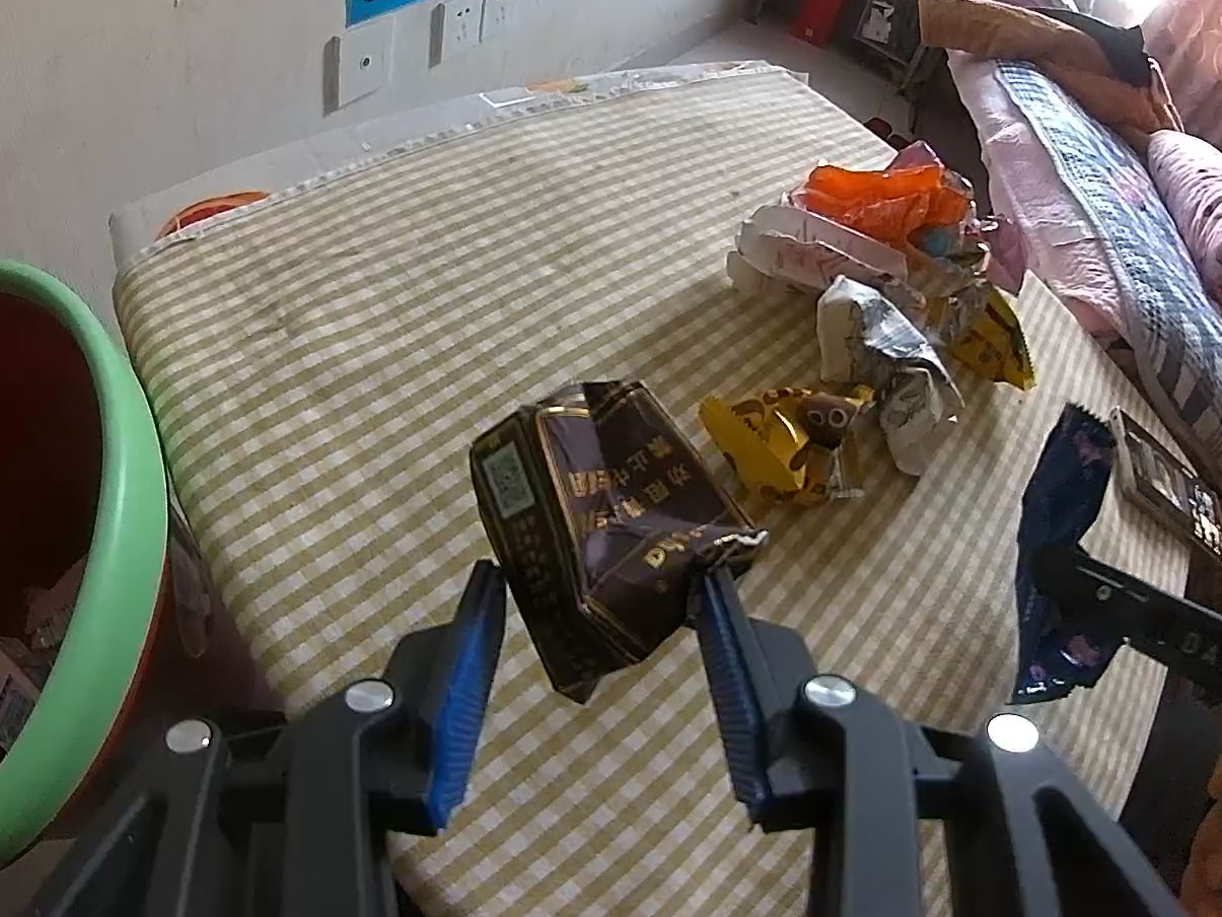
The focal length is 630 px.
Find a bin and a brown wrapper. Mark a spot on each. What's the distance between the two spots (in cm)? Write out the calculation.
Bin: at (101, 595), depth ≈ 12.5 cm
Brown wrapper: at (603, 530), depth ≈ 11.1 cm
Difference in the image plane ≈ 14.1 cm
Depth difference = 12.5 − 11.1 = 1.4 cm
Distance = √(difference in the image plane² + depth difference²) = √(14.1² + 1.4²) = 14.2 cm
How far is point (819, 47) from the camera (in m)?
1.955
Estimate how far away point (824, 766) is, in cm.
6.7
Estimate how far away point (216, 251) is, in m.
0.233
